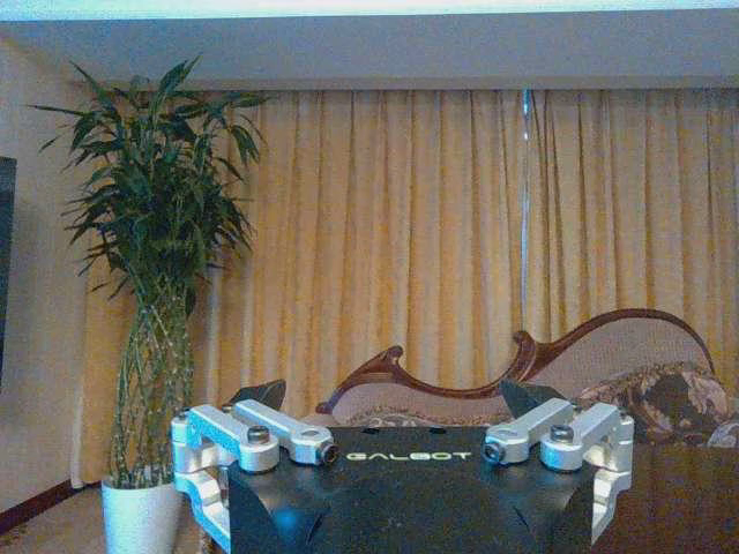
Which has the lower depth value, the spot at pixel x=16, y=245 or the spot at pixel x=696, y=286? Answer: The spot at pixel x=16, y=245.
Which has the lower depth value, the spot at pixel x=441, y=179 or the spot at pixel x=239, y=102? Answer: The spot at pixel x=239, y=102.
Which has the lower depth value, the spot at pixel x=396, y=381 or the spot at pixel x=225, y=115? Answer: The spot at pixel x=396, y=381.
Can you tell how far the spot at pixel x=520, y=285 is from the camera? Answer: 251 centimetres.
